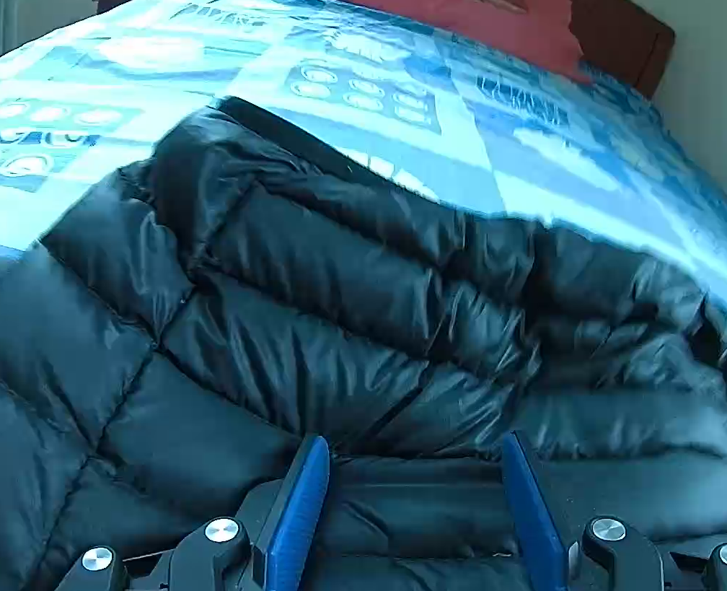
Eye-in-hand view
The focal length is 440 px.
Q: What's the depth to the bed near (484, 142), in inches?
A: 15.8 inches
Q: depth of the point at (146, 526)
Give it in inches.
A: 3.7 inches
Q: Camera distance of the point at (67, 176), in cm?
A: 20.1 centimetres
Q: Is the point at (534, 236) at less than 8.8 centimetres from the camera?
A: no
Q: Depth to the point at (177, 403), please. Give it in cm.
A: 11.6 centimetres
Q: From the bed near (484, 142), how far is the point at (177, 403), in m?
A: 0.376 metres
